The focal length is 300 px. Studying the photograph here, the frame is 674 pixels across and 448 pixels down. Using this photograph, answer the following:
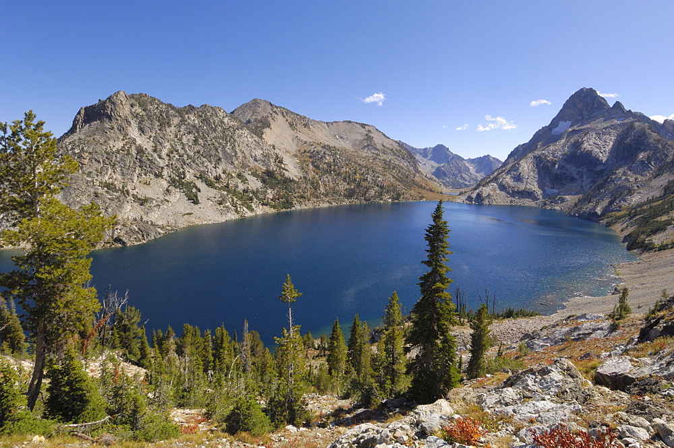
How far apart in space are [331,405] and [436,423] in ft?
59.6

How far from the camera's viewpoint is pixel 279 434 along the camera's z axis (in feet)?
58.2

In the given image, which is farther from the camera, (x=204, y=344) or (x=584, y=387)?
(x=204, y=344)

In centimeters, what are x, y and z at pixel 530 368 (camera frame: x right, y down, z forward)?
(1035, 770, 1584)

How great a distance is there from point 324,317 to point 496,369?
46.4 metres

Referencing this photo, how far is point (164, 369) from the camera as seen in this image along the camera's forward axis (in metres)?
28.7

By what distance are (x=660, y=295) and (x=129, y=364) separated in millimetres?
107847

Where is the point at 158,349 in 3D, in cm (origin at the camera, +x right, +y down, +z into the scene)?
(-3326, 2339, 5531)

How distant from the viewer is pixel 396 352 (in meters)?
30.4

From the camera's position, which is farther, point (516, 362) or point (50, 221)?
point (516, 362)

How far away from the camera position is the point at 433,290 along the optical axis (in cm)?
2497

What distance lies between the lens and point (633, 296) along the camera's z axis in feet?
247

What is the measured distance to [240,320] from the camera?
2835 inches

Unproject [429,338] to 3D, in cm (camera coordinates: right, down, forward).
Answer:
(794, 981, 2539)

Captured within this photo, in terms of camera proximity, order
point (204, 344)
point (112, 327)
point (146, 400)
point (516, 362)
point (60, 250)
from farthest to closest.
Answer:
point (204, 344)
point (112, 327)
point (516, 362)
point (146, 400)
point (60, 250)

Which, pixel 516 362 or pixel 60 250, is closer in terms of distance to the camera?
pixel 60 250

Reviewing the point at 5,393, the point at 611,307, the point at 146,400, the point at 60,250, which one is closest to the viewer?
the point at 5,393

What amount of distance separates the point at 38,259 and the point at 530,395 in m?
25.3

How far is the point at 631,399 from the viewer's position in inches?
438

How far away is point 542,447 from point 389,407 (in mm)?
17462

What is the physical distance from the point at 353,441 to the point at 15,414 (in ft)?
47.0

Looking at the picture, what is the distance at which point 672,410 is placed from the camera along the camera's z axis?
29.0 feet

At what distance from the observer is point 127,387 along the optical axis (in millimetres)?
16375
